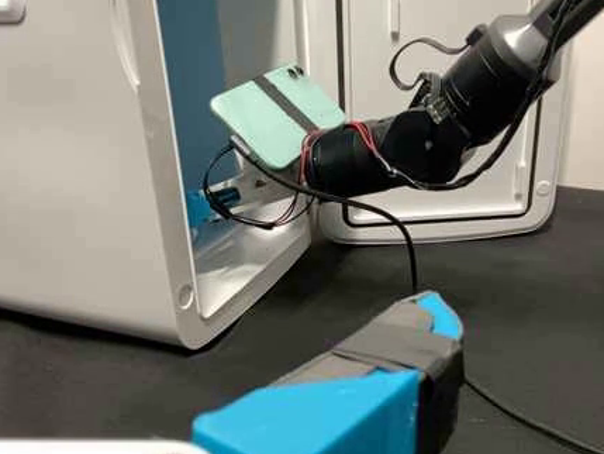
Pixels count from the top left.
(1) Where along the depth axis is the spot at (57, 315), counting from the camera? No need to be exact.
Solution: 0.53m.
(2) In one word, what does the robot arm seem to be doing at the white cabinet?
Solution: Reaching
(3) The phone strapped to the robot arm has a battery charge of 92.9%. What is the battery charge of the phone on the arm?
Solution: The phone's battery charge is 92.9%.
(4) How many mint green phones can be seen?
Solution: Just one
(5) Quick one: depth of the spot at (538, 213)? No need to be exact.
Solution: 0.67m.
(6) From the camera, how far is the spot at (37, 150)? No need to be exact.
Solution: 0.47m.
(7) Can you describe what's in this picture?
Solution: A black robot arm with a mint green phone strapped to it reaches into an open white cabinet-like appliance on a dark surface, with a blue and grey gripper finger in the foreground.
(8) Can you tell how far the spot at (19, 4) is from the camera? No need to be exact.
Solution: 0.43m.
